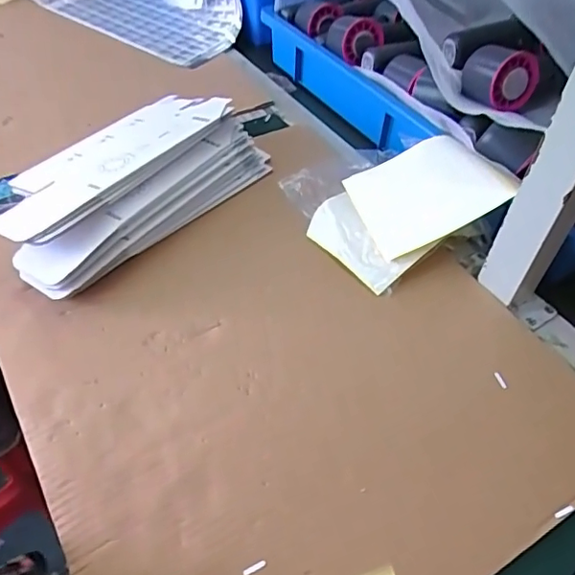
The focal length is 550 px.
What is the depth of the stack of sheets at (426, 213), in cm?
54.5
